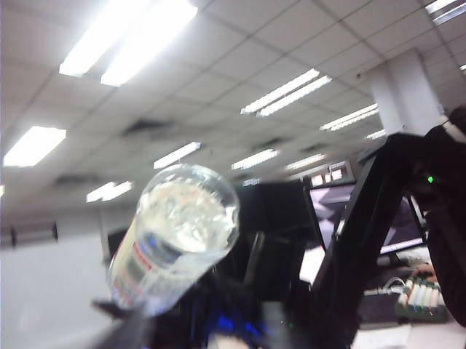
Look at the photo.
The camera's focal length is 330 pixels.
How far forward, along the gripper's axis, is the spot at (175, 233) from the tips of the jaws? 3.4 in
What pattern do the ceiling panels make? A grid of rectangular tiles
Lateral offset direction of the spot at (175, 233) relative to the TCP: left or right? Left
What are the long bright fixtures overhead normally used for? They are used to light the room.
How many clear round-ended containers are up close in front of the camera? There is one clear container up close.
